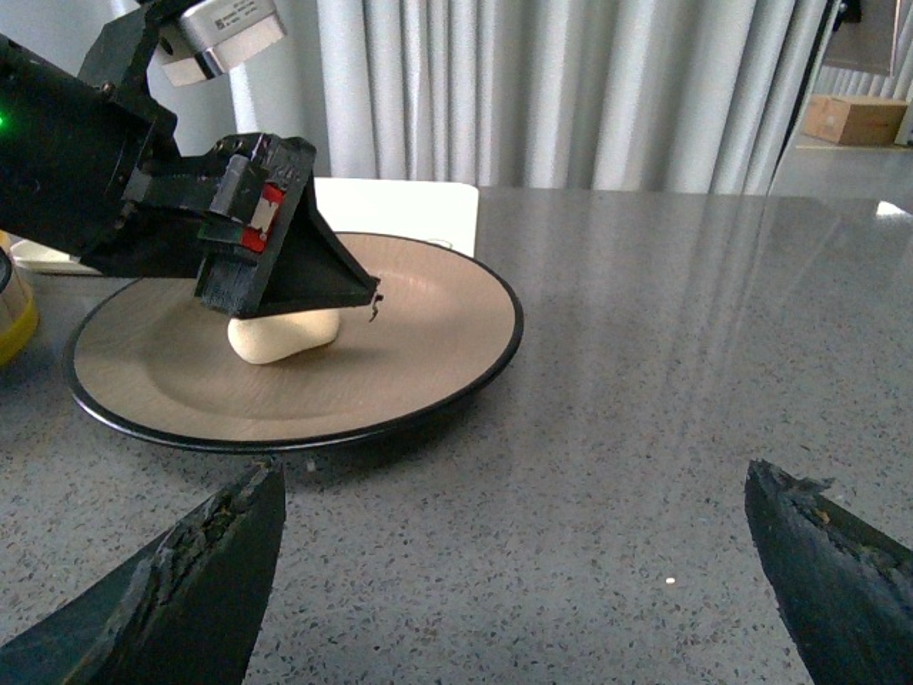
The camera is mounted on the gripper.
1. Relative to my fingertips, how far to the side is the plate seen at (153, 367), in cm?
15.7 centimetres left
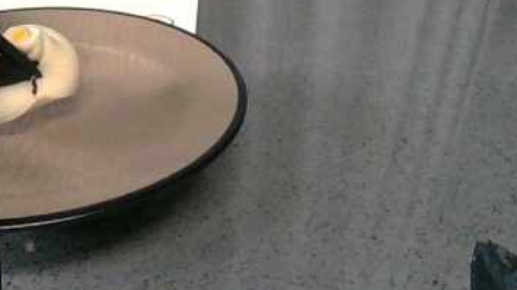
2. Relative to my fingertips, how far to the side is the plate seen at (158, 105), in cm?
2.0 centimetres left
